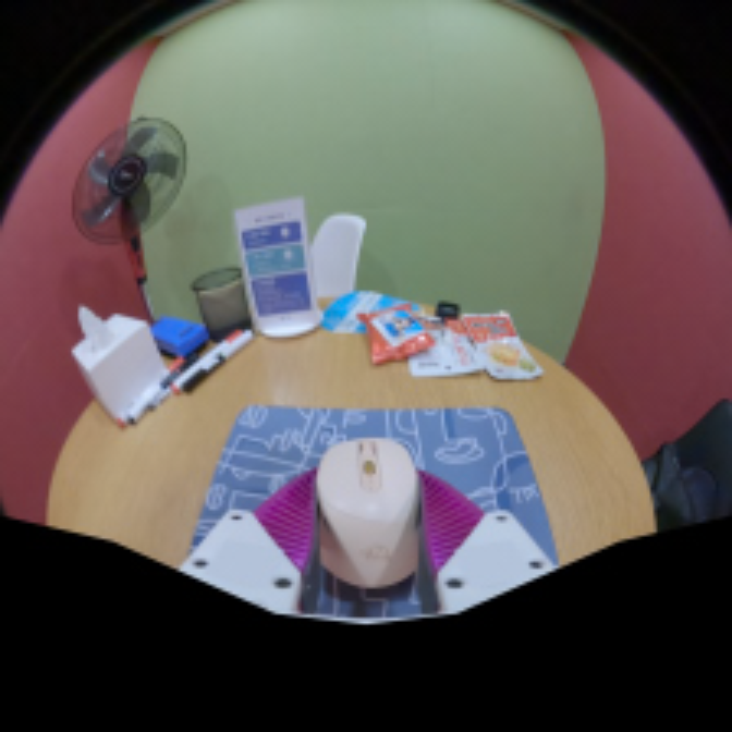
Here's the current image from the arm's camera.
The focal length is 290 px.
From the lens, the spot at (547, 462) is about 9.3 inches away.
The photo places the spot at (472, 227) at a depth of 40.8 inches.
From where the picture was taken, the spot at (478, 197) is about 37.6 inches away.
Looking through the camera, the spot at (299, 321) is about 16.6 inches away.
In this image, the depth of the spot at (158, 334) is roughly 14.7 inches.
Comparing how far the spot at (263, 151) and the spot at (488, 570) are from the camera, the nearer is the spot at (488, 570).
